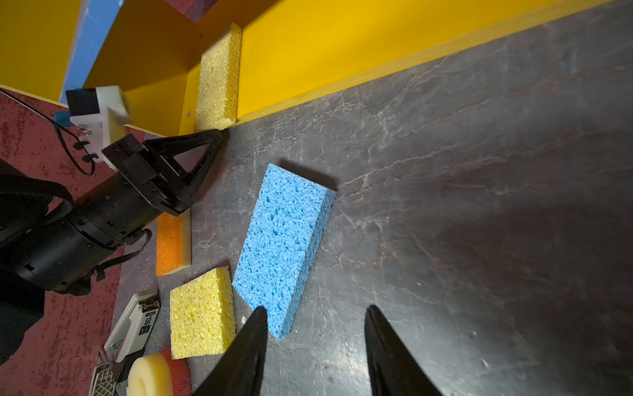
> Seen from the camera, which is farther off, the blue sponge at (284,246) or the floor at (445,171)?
the blue sponge
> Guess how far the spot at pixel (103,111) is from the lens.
22.7 centimetres
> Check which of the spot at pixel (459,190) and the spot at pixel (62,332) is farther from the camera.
the spot at pixel (62,332)
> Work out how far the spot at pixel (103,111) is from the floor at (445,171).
31.6 centimetres
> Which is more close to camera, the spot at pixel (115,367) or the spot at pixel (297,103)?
the spot at pixel (297,103)
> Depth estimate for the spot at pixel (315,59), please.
19.4 centimetres
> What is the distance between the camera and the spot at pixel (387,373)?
6.7 centimetres
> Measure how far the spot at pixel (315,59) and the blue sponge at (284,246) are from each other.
15.3 centimetres
